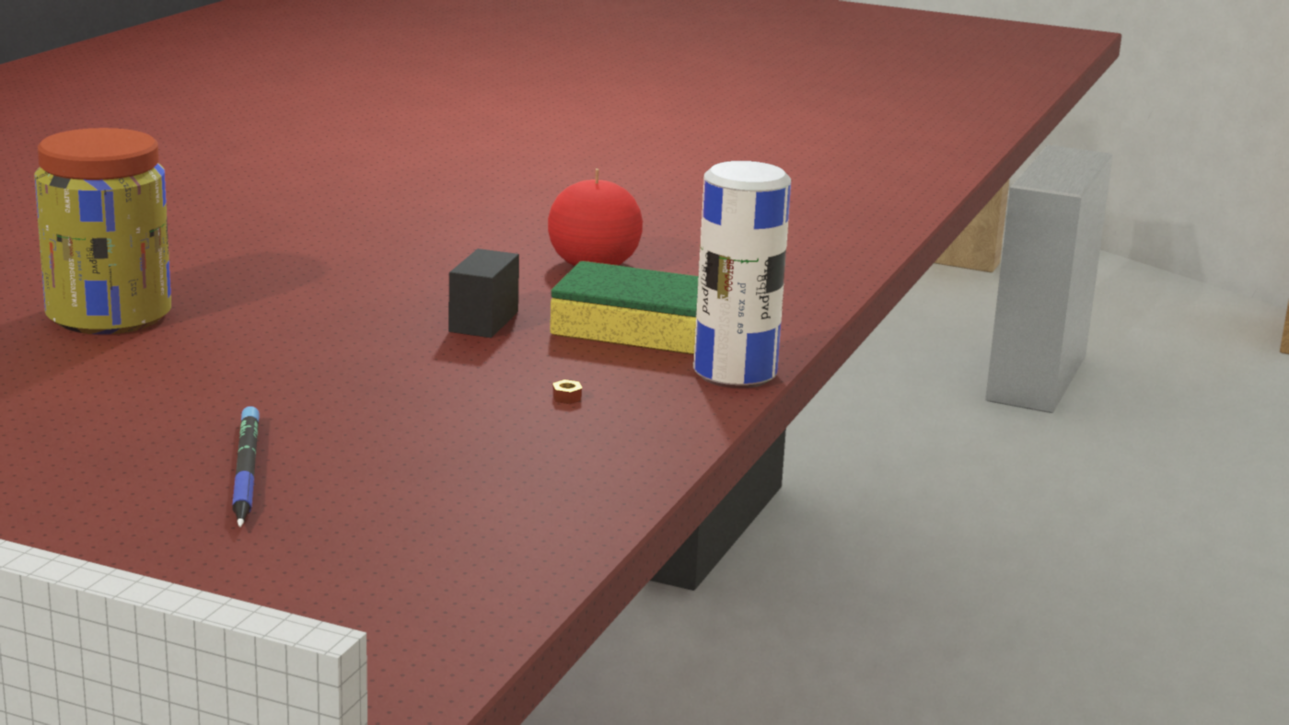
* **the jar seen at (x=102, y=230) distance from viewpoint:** 1.22 metres
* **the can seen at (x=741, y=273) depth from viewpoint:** 1.17 metres
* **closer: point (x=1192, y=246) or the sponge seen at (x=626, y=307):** the sponge seen at (x=626, y=307)
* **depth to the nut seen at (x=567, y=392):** 1.17 metres
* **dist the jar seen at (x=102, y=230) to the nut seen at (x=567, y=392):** 0.31 metres
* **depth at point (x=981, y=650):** 2.76 metres
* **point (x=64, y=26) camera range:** 2.00 metres
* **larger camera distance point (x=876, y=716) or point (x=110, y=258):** point (x=876, y=716)
